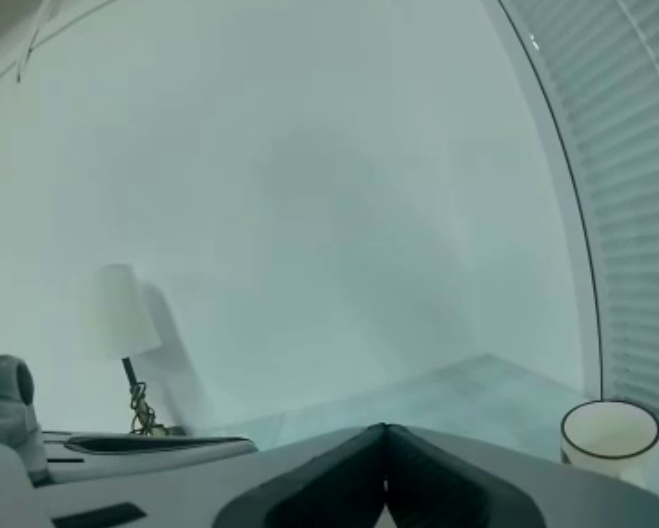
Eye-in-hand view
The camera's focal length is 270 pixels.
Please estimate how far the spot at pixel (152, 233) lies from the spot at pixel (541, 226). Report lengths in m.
It's about 0.737 metres.
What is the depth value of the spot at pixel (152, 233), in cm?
57.5 centimetres, roughly.
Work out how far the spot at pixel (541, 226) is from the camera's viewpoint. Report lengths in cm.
It's about 33.2 centimetres away.
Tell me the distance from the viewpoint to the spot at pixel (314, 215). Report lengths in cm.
It's about 56.6 centimetres away.
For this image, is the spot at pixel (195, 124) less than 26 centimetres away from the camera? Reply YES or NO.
NO.
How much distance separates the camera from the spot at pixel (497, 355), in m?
0.489 metres from the camera.
